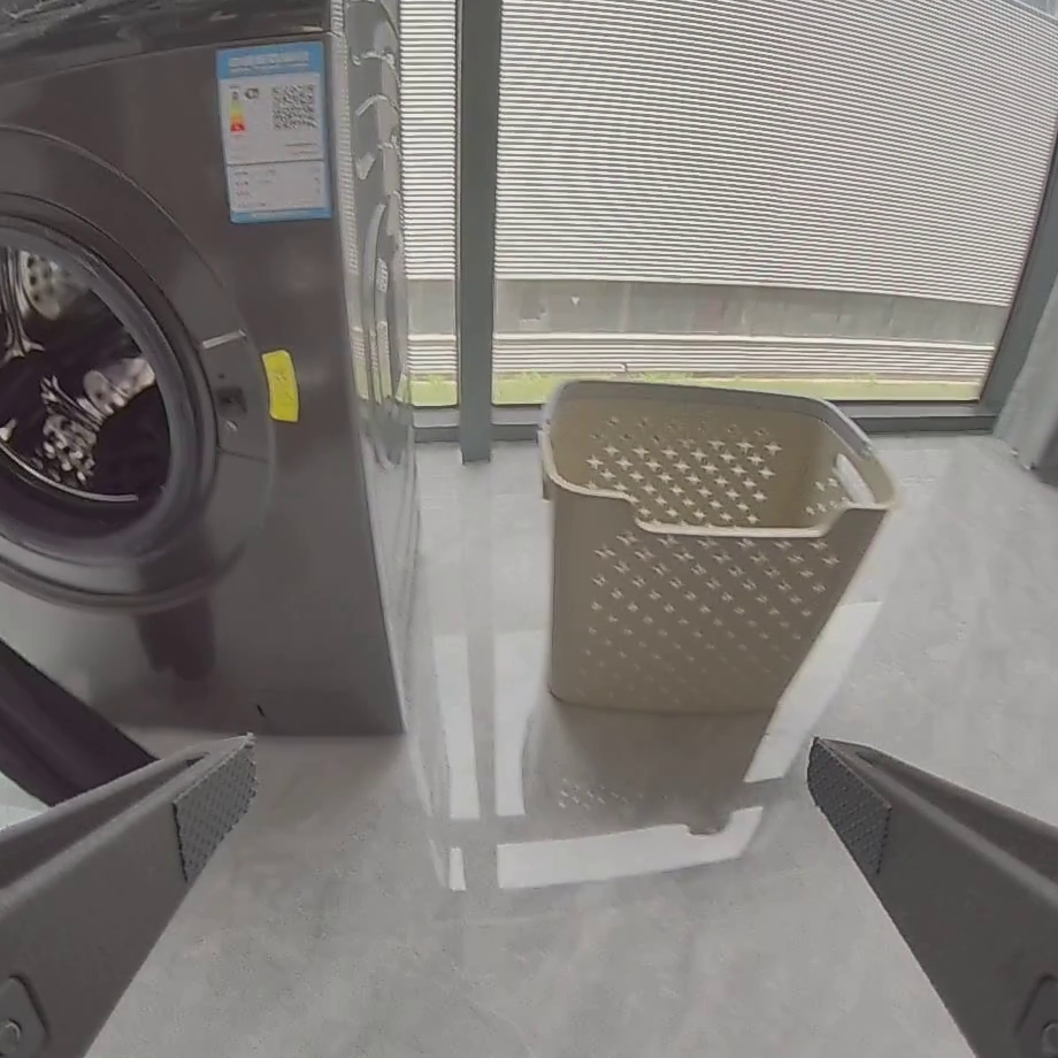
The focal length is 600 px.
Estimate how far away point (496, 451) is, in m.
1.236
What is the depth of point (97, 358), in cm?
65.6
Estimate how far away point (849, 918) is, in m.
0.469
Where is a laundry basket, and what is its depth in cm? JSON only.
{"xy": [718, 584], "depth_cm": 58.9}
